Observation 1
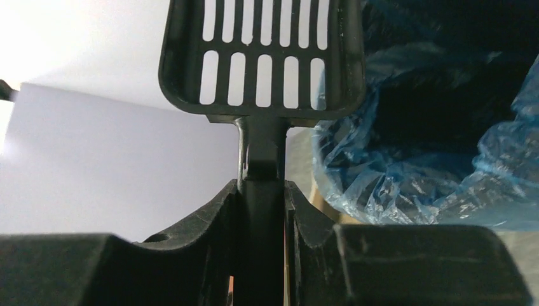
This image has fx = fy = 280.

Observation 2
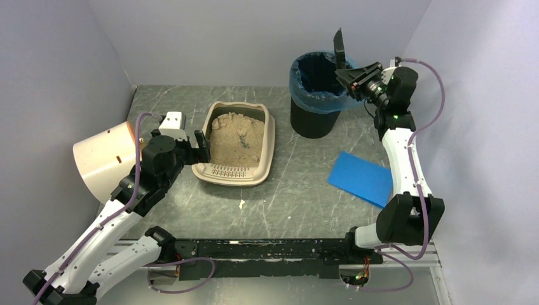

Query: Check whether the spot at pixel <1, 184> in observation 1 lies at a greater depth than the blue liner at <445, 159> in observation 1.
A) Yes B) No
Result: A
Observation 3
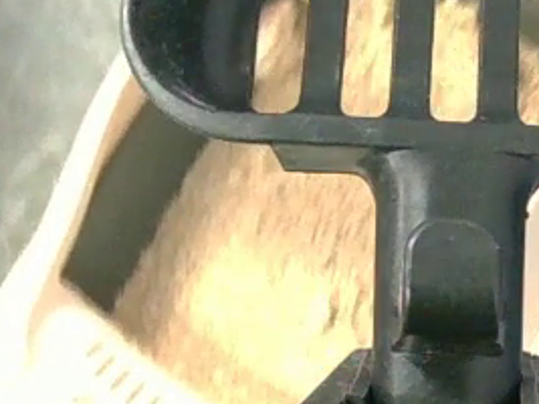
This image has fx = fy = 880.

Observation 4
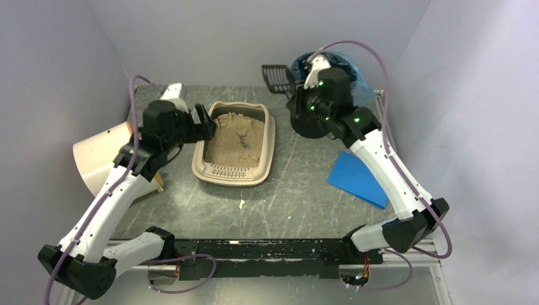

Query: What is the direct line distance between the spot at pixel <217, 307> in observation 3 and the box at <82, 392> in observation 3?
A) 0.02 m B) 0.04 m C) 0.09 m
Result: C
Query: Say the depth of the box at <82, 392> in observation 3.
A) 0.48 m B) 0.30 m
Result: A
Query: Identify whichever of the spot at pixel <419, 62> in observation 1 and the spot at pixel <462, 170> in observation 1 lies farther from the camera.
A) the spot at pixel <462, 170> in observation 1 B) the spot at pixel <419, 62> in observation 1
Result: B
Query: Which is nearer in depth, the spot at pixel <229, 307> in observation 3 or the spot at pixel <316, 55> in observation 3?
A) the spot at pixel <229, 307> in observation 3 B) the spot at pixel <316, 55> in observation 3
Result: B
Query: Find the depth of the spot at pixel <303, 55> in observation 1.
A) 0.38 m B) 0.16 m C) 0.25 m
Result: B
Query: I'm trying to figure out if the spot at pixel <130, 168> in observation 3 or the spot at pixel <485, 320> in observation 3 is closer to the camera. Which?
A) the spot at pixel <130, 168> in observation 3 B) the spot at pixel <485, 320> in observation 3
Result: B
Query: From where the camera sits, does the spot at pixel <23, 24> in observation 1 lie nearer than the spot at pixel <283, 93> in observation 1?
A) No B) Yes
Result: A
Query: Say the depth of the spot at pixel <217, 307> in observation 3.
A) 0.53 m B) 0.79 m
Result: A
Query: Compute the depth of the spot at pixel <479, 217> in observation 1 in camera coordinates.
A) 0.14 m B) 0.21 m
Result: A
